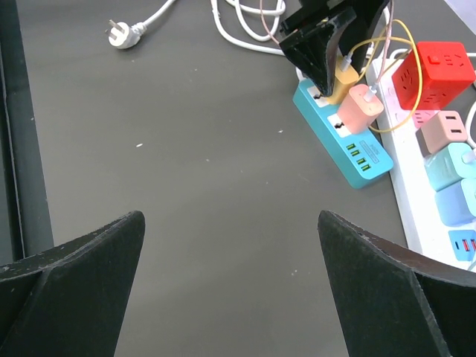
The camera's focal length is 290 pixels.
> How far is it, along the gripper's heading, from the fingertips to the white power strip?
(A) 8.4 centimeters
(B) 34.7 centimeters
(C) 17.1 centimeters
A
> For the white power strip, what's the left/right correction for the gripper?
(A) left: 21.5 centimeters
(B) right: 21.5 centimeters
B
